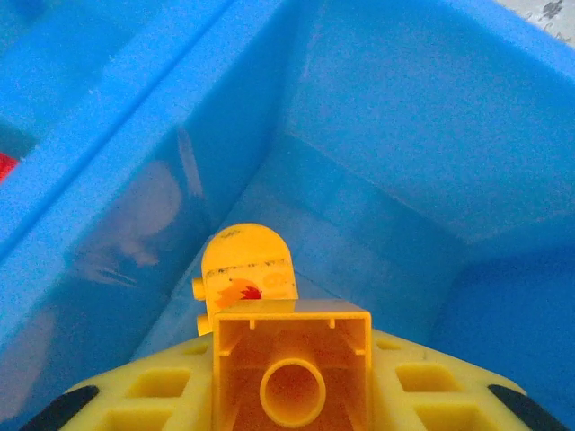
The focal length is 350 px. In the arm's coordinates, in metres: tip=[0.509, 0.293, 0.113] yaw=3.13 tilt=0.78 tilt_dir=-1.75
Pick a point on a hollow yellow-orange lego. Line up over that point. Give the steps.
Hollow yellow-orange lego: pixel (292, 391)
Going straight down, the gripper lands at: (292, 348)
Error right in the picture ≈ -0.003 m
Error up in the picture ≈ -0.007 m
Picture right, in the arm's axes = (cos(yaw), sin(yaw)) = (cos(3.13), sin(3.13)) = (-1.000, 0.012)
Picture up, in the arm's axes = (-sin(yaw), cos(yaw)) = (-0.012, -1.000)
Move = error right · picture right + error up · picture up = -0.003 · (-1.000, 0.012) + (-0.007) · (-0.012, -1.000) = (0.003, 0.007) m
Goal = tip + move = (0.509, 0.293) + (0.003, 0.007) = (0.512, 0.300) m
Length of the move = √(0.003² + 0.007²) = 0.008 m
Lined up before moving (within 0.02 m)? 0.008 < 0.02, so yes
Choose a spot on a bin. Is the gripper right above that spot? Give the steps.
Bin: pixel (404, 135)
Going straight down, the gripper lands at: (292, 348)
Error right in the picture ≈ 0.058 m
Error up in the picture ≈ 0.088 m
Picture right, in the arm's axes = (cos(yaw), sin(yaw)) = (cos(3.13), sin(3.13)) = (-1.000, 0.012)
Picture up, in the arm's axes = (-sin(yaw), cos(yaw)) = (-0.012, -1.000)
Move = error right · picture right + error up · picture up = 0.058 · (-1.000, 0.012) + 0.088 · (-0.012, -1.000) = (-0.059, -0.087) m
Goal = tip + move = (0.509, 0.293) + (-0.059, -0.087) = (0.450, 0.206) m
Length of the move = √((-0.059)² + (-0.087)²) = 0.105 m
Lined up (within 0.02 m)? 0.105 ≥ 0.02, so no
